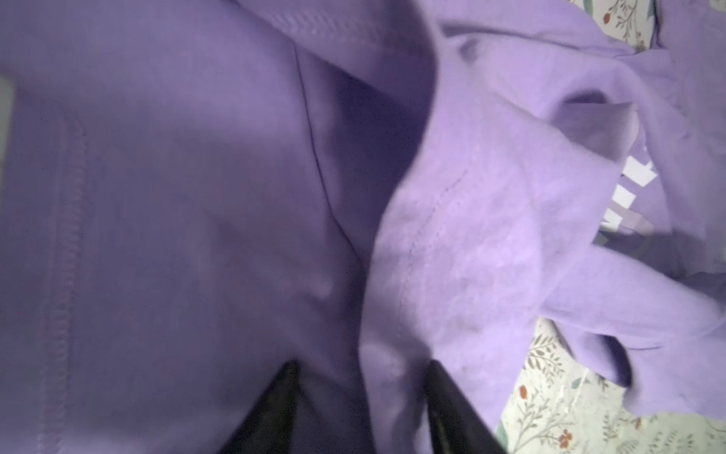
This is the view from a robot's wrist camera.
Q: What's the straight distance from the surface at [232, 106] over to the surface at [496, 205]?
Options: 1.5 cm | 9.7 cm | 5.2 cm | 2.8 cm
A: 9.7 cm
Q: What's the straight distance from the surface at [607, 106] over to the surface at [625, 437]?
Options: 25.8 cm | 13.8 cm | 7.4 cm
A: 25.8 cm
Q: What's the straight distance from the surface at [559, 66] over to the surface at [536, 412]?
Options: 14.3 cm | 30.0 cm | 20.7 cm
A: 20.7 cm
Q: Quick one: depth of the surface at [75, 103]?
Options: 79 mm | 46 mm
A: 79 mm
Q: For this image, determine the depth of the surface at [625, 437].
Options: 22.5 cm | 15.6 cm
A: 22.5 cm
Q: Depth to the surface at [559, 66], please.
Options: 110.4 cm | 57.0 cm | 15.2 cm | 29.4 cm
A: 15.2 cm
